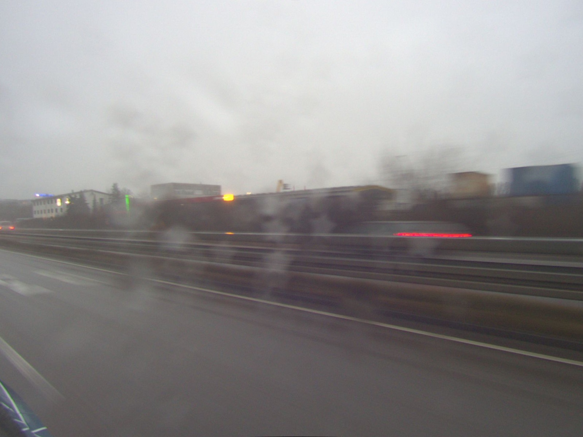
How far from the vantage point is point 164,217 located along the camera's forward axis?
39181 millimetres

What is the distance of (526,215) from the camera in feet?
56.5

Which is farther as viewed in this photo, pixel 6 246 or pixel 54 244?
pixel 6 246

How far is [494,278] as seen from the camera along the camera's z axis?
16.4 feet

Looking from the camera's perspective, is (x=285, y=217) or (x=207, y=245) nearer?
(x=207, y=245)

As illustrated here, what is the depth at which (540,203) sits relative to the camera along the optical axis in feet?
64.8

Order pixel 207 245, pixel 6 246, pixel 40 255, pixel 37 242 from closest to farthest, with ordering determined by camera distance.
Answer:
pixel 207 245 → pixel 40 255 → pixel 37 242 → pixel 6 246

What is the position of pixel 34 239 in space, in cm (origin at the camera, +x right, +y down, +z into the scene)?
(-1400, 109, 2010)

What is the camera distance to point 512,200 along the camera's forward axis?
67.7 ft

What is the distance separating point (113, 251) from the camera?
43.5ft

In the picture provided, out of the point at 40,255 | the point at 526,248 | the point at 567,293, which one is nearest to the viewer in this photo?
the point at 567,293

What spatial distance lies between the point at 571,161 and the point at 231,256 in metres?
33.5

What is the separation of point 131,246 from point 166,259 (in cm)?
123

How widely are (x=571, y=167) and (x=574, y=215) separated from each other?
723 inches

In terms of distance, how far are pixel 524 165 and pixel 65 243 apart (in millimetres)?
35484

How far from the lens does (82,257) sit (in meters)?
14.8

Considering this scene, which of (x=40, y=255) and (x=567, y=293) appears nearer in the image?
(x=567, y=293)

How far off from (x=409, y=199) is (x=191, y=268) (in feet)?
57.5

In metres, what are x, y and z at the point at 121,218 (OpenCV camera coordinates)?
(-23.38, 0.02, 50.62)

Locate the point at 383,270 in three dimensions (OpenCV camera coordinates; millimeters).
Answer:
(1556, 846, 6112)

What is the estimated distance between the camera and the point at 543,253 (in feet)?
15.6

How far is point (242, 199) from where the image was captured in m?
62.6

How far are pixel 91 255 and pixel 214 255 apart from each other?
890cm
